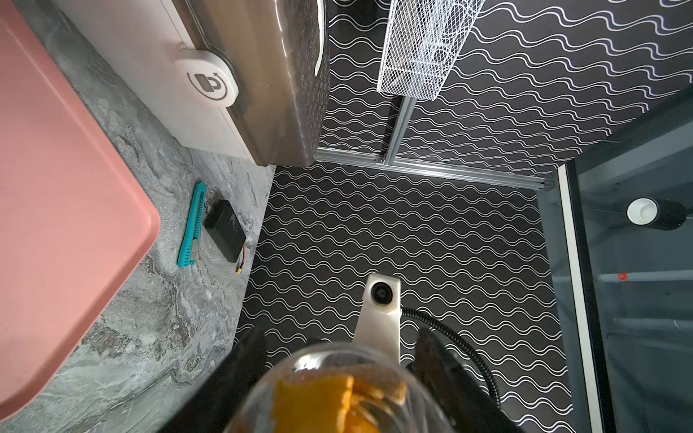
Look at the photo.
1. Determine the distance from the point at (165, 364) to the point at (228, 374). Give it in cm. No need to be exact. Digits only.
50
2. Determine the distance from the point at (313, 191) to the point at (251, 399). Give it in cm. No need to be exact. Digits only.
82
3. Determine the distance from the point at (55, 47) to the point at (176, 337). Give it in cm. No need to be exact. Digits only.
43
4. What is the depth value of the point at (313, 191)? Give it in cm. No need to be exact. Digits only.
88
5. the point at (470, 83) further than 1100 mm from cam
No.
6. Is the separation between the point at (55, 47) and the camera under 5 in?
No.
